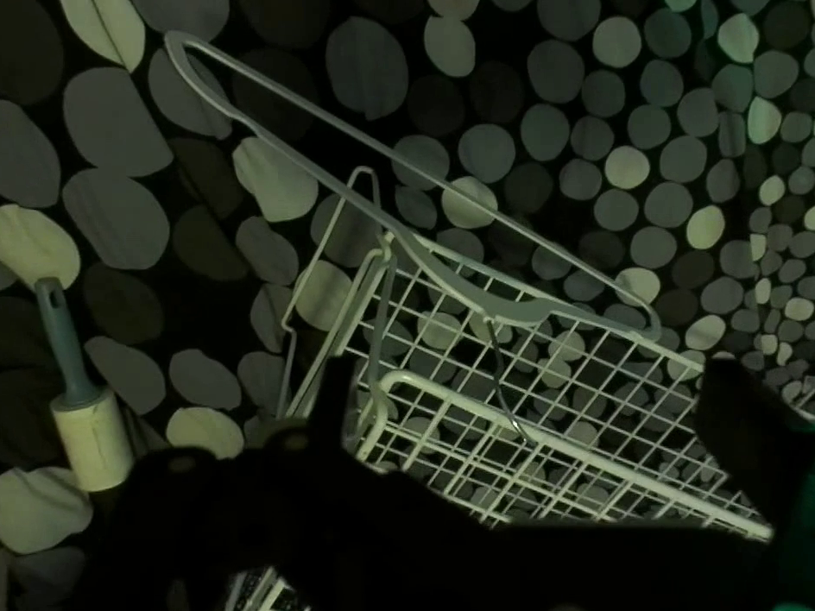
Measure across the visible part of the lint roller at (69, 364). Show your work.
Real size ≈ 23.1 cm
Edge pixels: (40, 279), (113, 490)
Size in the image = √((113 − 40)² + (490 − 279)²) = 223 px
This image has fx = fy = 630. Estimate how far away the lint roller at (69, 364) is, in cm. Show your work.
Depth = focal length × real size ÷ size in the image = 630 × 23.1 ÷ 223 = 65.3 cm
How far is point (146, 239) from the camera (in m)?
0.606
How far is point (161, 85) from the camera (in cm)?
55.1
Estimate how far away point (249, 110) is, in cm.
57.3
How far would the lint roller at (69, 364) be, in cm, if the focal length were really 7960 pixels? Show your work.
Depth = focal length × real size ÷ size in the image = 7960 × 23.1 ÷ 223 = 824.6 cm
